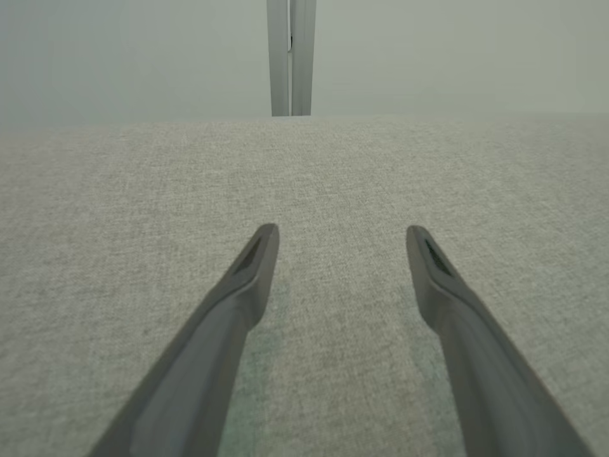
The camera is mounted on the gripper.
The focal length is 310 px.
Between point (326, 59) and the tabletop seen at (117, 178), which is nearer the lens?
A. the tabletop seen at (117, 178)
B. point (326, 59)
A
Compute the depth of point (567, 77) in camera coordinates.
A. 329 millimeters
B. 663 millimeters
B
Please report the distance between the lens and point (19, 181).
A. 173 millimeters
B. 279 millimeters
A
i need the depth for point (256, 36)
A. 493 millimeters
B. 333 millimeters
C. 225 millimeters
A
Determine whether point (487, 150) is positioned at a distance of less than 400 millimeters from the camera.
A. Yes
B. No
A
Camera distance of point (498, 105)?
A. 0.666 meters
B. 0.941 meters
A
